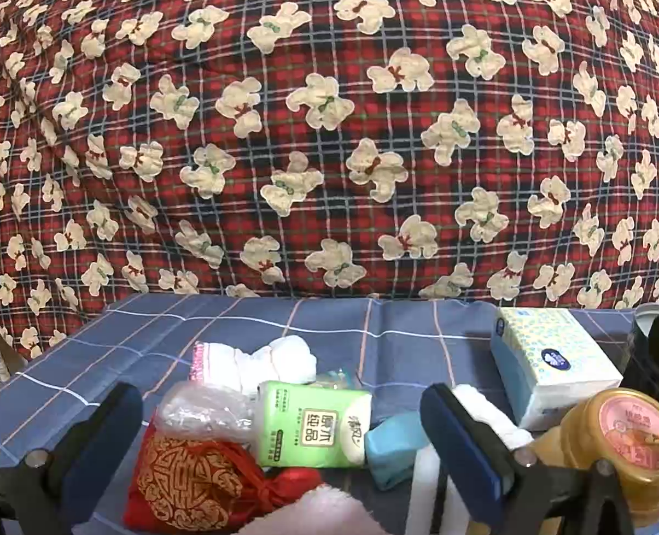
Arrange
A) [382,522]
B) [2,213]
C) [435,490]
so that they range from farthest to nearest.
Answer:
[2,213] → [382,522] → [435,490]

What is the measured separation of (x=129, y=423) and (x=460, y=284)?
1.389 ft

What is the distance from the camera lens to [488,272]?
0.419m

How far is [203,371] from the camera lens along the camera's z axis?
0.213 meters

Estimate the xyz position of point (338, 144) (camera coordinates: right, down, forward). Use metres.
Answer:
(0.014, -0.141, 0.367)

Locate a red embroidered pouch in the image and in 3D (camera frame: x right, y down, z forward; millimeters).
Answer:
(186, 486), at (-69, 112, 132)

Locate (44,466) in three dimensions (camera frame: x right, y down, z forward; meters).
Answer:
(-0.063, 0.045, 0.045)

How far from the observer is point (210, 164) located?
0.389 meters

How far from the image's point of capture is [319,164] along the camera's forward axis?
0.379 m

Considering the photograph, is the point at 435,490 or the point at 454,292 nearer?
the point at 435,490

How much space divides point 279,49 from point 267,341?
338 mm

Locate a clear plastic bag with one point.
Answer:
(203, 407)

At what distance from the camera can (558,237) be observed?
0.393m

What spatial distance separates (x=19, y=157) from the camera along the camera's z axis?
421 mm

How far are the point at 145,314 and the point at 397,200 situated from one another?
35.7 centimetres

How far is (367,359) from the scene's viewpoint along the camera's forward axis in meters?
0.311

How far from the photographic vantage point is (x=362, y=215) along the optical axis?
39.8 centimetres

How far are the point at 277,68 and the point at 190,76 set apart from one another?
115mm

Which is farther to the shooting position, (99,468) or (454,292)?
(454,292)

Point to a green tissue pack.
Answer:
(315,431)

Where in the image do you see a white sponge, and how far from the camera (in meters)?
(427, 513), 0.110 meters
